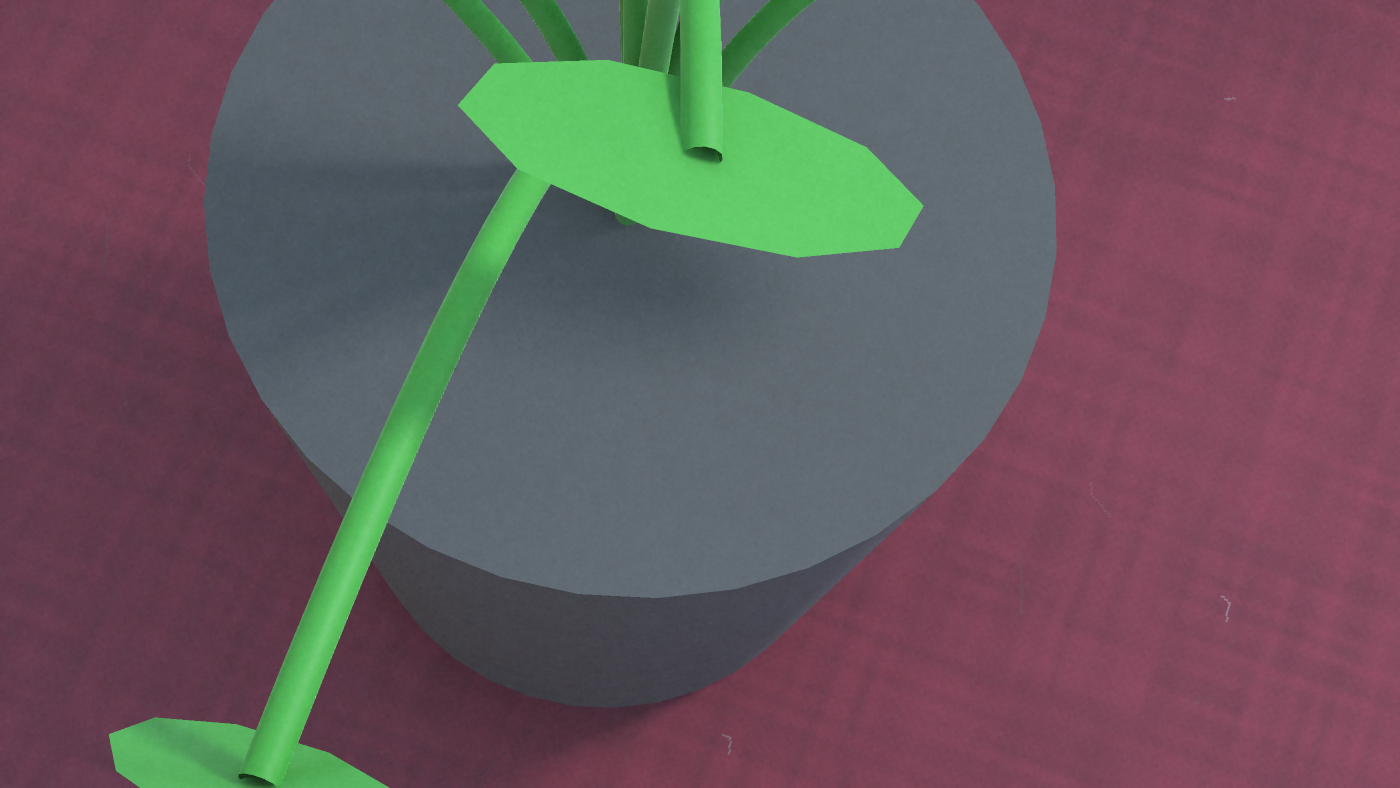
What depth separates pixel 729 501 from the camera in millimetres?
403

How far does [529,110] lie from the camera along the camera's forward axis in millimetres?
257

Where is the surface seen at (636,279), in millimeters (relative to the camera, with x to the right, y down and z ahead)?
(-9, -17, 415)

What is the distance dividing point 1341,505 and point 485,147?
0.648 ft

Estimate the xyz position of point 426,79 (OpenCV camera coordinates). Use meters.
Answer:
(-0.041, -0.047, 0.426)

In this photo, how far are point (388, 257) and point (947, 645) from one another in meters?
0.152

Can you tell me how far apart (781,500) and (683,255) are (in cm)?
4.1

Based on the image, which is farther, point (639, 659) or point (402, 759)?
point (402, 759)

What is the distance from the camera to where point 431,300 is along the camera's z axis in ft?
1.351

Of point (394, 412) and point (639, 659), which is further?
point (639, 659)

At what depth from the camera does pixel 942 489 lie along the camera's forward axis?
1.736ft

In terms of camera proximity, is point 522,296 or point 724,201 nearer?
point 724,201

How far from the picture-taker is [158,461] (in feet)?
1.706

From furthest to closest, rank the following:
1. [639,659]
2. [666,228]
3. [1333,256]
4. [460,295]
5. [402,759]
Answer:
1. [1333,256]
2. [402,759]
3. [639,659]
4. [460,295]
5. [666,228]

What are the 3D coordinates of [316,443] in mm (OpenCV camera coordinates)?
(-54, 7, 402)

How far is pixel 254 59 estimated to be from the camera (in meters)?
0.425

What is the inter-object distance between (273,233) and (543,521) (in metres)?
0.060

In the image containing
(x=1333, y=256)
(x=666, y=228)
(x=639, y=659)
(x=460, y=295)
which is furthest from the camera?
(x=1333, y=256)

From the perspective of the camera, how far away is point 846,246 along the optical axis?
267mm

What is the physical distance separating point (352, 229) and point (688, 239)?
0.162 ft

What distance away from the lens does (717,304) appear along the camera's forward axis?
0.415 metres

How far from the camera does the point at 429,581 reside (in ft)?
1.411

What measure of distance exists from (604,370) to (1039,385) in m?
0.152
